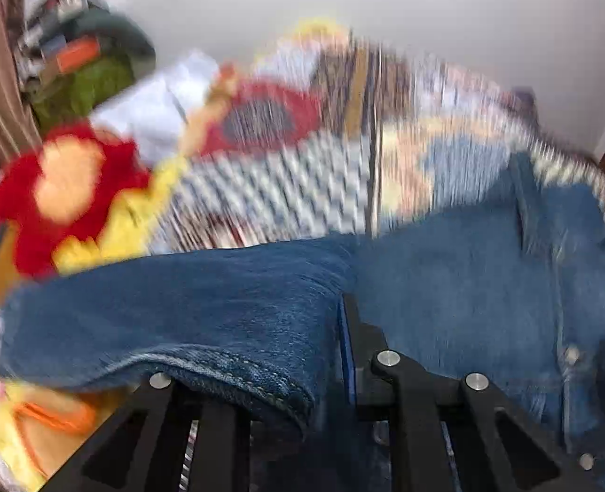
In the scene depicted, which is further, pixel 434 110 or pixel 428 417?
pixel 434 110

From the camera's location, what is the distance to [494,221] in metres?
0.22

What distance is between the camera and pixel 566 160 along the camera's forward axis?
336mm

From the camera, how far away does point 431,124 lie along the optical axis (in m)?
0.34

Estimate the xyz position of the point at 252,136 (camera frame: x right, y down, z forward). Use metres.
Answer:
(-0.076, -0.160, 0.402)

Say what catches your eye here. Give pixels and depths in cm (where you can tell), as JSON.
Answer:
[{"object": "denim sleeve", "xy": [190, 317]}, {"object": "jacket", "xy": [486, 284], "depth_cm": 20.0}]

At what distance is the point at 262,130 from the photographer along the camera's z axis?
1.342 ft

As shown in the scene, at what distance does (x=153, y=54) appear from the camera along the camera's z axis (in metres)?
1.14

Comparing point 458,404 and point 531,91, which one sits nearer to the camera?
point 458,404

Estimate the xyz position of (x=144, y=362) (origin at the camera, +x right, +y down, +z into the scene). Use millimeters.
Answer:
(-49, 36, 75)

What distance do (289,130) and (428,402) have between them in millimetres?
415

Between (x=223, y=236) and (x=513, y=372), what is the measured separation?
27.6cm

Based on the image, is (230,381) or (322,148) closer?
(230,381)

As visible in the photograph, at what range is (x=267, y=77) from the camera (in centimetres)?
44.7

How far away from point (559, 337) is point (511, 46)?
1.58 meters

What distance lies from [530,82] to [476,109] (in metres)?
1.28

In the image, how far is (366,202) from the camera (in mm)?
292

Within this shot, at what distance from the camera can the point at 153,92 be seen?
0.61m
